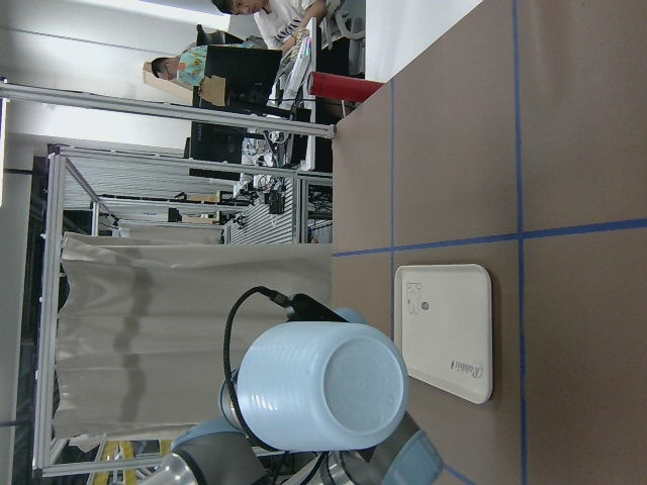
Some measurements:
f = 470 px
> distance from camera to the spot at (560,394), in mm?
596 mm
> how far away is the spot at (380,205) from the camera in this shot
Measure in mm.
1119 mm
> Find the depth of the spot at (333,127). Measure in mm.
1431 mm
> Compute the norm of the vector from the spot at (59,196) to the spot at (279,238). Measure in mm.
920 mm
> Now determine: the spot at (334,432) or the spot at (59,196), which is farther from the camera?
The spot at (59,196)
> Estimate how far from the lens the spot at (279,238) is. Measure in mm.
2208 mm
